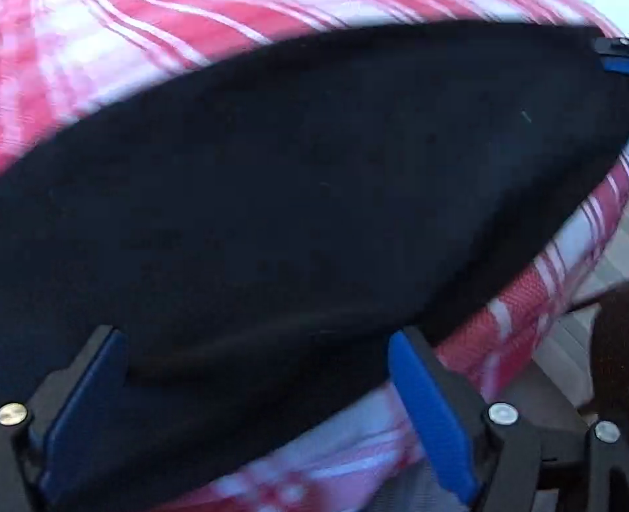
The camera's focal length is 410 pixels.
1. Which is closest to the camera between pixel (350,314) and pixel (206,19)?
The nearer one is pixel (350,314).
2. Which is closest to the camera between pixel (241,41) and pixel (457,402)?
The nearer one is pixel (457,402).
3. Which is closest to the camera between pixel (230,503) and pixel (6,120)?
The nearer one is pixel (230,503).
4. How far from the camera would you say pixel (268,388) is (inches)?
Maybe 4.7 in.
